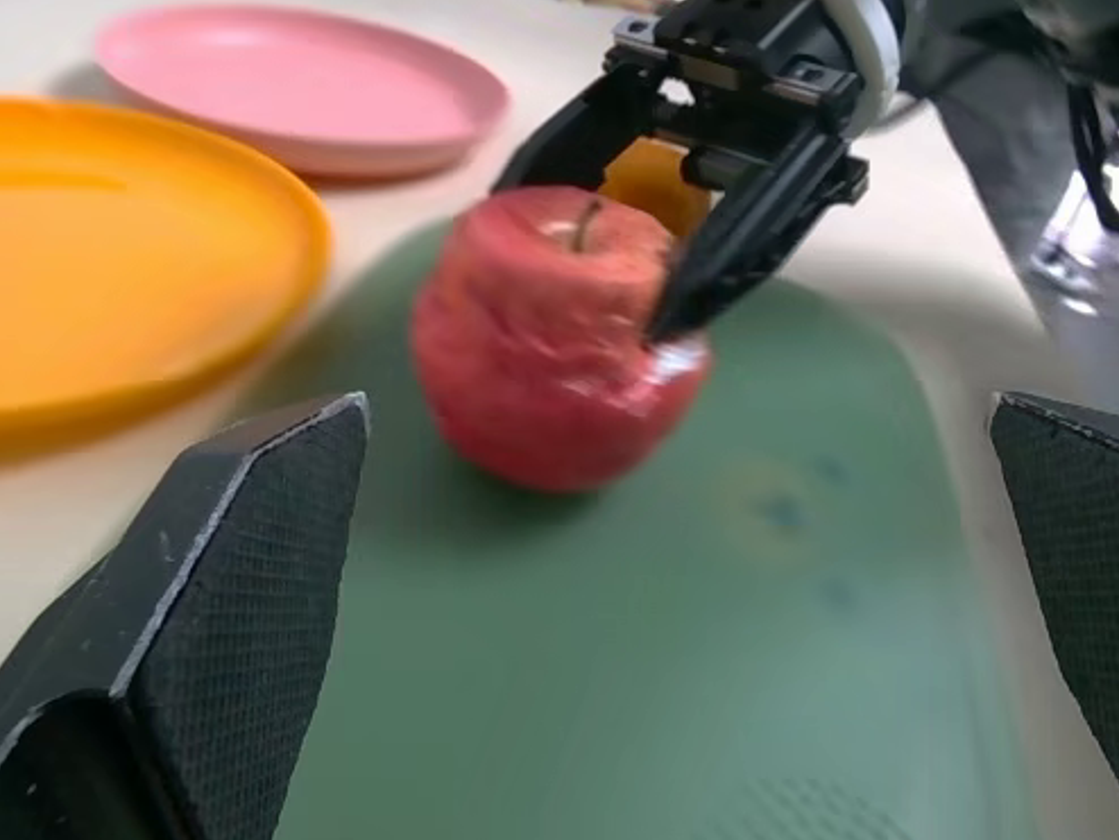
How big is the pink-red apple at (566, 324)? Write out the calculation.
Real size ≈ 7.9 cm
Edges: (493, 472), (625, 207)
Size in pixels = sqrt((625 - 493)^2 + (472 - 207)^2) = 296 px
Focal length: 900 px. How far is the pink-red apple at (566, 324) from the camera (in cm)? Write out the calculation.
Distance = focal length * real size / size in pixels = 900 * 7.9 / 296 = 24.0 cm
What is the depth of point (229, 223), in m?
0.334
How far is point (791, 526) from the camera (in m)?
0.260
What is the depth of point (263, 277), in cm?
30.6
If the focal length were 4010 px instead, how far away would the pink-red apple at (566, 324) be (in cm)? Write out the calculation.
Distance = focal length * real size / size in pixels = 4010 * 7.9 / 296 = 107.0 cm
